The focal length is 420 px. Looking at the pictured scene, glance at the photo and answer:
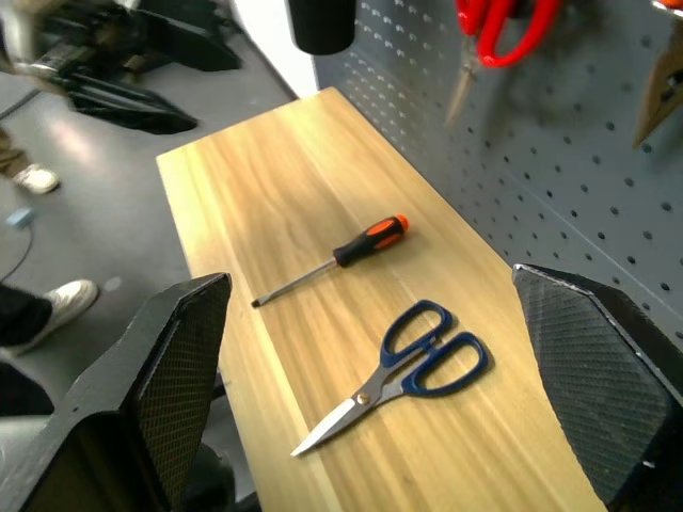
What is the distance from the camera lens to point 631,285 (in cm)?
27.8

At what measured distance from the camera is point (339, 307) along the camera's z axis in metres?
0.410

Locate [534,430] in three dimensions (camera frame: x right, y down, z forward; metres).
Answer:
(0.148, 0.131, 0.314)

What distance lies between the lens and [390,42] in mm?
433

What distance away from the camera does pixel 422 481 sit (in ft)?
1.000

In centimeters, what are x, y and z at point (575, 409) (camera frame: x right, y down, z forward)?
(4.5, 2.9, 7.9)

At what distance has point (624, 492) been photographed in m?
0.066

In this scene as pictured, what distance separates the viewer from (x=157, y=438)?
0.064 m

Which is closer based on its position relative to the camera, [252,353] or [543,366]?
[543,366]

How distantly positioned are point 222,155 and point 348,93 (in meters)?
0.205

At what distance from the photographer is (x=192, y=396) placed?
0.077m

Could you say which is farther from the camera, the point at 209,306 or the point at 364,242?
the point at 364,242

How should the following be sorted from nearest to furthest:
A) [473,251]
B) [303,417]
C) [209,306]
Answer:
[209,306] < [303,417] < [473,251]

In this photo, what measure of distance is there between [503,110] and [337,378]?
0.255 m

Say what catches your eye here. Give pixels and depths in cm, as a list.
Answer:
- dark-handled scissors [411,368]: 35.9 cm

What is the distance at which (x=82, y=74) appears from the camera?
0.244 meters

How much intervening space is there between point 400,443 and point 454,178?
26.2cm

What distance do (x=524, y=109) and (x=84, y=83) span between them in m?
0.285
